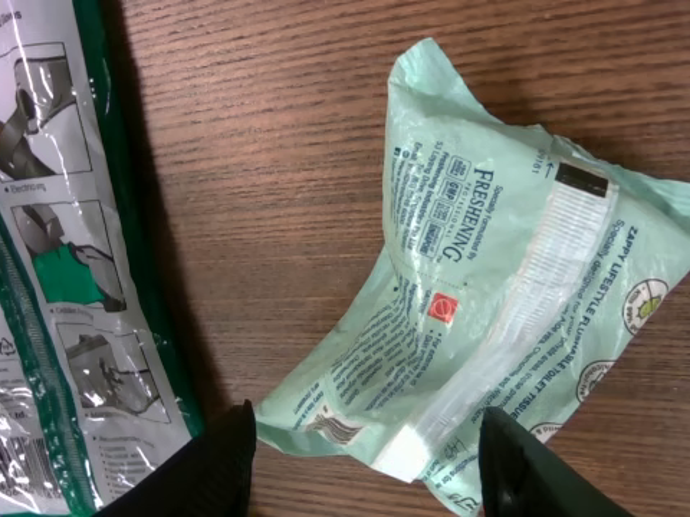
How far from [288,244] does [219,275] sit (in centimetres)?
3.1

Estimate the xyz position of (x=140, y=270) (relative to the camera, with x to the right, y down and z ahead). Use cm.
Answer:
(-7.1, 0.4, 16.5)

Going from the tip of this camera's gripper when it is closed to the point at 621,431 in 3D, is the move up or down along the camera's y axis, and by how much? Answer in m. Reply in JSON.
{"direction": "down", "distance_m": 0.019}

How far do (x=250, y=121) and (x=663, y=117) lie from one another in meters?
0.114

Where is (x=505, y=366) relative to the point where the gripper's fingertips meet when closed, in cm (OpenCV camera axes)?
(3.1, -1.1, 0.6)

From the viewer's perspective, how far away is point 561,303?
0.093 meters

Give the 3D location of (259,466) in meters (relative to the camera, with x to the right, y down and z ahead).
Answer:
(-0.035, 0.085, 0.192)

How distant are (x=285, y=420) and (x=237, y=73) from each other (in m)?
0.103

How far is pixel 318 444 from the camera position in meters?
0.133

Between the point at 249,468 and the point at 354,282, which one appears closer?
the point at 249,468

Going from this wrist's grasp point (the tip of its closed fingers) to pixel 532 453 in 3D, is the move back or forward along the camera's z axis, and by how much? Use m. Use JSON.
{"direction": "back", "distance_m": 0.025}

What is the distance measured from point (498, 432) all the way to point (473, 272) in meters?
0.031

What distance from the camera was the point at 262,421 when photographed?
0.451ft

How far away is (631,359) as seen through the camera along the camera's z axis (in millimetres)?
132

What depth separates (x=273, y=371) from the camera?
0.570 feet

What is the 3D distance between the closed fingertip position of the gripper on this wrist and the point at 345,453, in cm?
3.9

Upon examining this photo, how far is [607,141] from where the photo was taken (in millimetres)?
116

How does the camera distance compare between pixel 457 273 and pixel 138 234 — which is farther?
pixel 138 234

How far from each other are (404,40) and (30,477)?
0.242 m

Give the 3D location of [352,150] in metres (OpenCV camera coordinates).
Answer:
(0.003, -0.032, 0.139)

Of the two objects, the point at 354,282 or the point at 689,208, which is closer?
the point at 689,208

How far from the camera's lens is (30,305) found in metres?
0.189

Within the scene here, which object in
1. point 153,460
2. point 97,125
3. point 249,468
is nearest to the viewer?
point 249,468

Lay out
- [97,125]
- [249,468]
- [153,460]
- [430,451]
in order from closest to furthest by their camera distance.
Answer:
[249,468] → [430,451] → [97,125] → [153,460]

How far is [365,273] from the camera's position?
15.0cm

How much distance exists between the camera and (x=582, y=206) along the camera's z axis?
3.52 inches

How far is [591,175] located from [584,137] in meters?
0.033
